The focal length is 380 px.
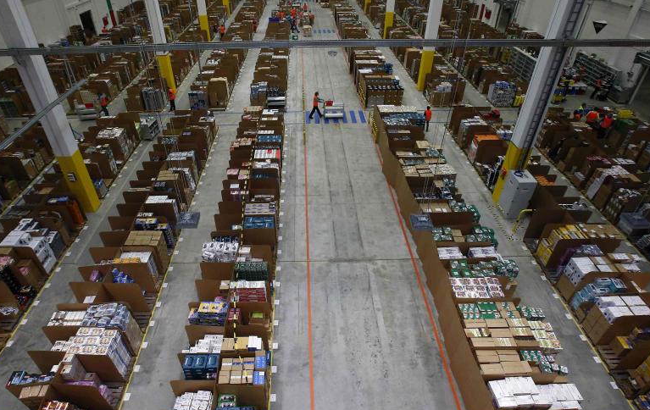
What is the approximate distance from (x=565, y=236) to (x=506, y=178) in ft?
9.97

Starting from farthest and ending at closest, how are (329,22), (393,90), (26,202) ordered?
(329,22) → (393,90) → (26,202)

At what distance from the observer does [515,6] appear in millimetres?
30902

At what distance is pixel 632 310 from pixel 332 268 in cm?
713

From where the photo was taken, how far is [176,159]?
1369 centimetres

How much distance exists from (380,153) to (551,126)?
23.5 feet

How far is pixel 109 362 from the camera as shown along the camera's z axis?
7.62 m

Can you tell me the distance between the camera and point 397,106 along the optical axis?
18.5 metres

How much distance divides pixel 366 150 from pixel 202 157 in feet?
23.6

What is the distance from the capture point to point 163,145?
14.5 m

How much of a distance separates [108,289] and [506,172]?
1282 cm

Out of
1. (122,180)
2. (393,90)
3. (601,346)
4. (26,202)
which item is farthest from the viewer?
(393,90)

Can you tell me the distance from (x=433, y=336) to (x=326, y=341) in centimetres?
268

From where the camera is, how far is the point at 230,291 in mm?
9062

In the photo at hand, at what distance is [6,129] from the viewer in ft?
56.3

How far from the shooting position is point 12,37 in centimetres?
972

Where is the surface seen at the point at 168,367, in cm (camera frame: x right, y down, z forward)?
(-369, 380, 853)

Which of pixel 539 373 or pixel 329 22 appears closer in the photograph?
pixel 539 373

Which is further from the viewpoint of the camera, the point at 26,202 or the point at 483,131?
the point at 483,131

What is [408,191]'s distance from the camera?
12282 millimetres

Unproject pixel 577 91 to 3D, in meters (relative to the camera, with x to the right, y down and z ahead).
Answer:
(14.09, -6.37, 22.28)

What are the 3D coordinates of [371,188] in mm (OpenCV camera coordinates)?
(1764, -629, 14824)

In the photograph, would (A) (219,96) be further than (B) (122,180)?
Yes
